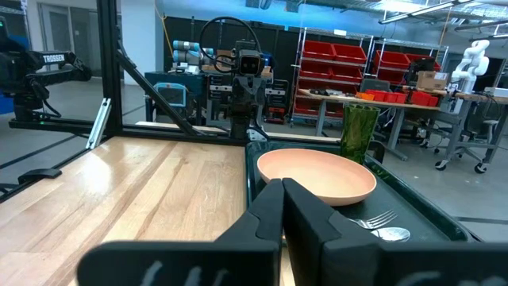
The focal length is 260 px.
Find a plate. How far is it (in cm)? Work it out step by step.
Pixel: (334, 177)
Opposite edges: (263, 155), (369, 193)
Span in pixels = sqrt((369 - 263)**2 + (193 - 155)**2) = 113 px
Actual span ~ 23.0 cm
Depth = focal length * actual span / span in pixels = 260 * 23.0 / 113 = 52.9 cm
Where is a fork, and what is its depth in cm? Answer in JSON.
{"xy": [373, 223], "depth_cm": 41.8}
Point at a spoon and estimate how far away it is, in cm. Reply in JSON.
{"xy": [394, 234], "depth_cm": 38.2}
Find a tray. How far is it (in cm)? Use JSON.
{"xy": [432, 226], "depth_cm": 42.5}
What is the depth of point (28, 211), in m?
0.36
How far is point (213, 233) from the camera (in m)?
0.36
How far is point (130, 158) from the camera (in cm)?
56.5
